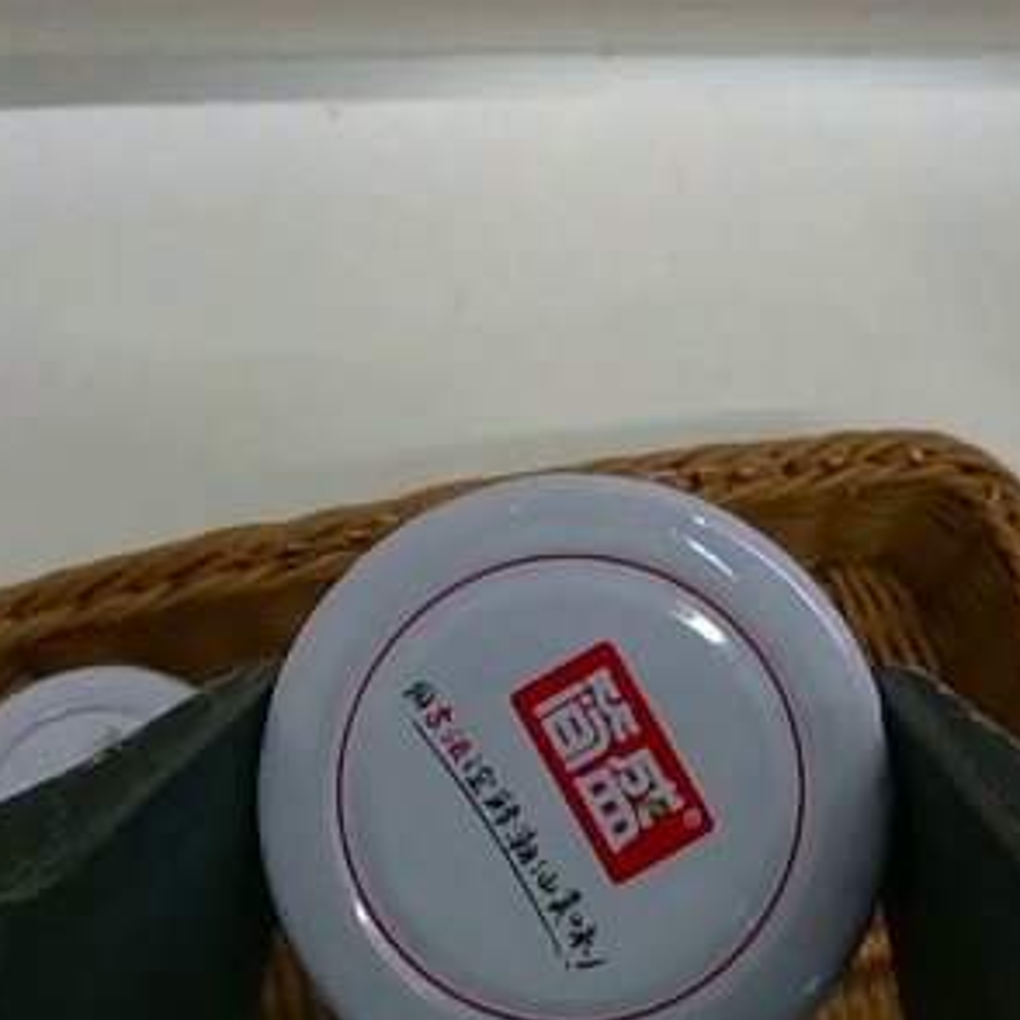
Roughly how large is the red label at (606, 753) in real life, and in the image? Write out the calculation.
True span ≈ 2.1 cm
Edges: (557, 666), (667, 859)
Apparent span = √((667 - 557)² + (859 - 666)²) = 222 px
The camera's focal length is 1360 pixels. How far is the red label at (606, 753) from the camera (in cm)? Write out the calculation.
Distance from the camera = focal length × true span / apparent span = 1360 × 2.1 / 222 = 12.9 cm
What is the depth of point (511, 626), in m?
0.131
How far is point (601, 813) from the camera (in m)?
0.130
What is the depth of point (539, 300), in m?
0.434
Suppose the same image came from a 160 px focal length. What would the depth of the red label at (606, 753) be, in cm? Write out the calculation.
Distance from the camera = focal length × true span / apparent span = 160 × 2.1 / 222 = 1.5 cm
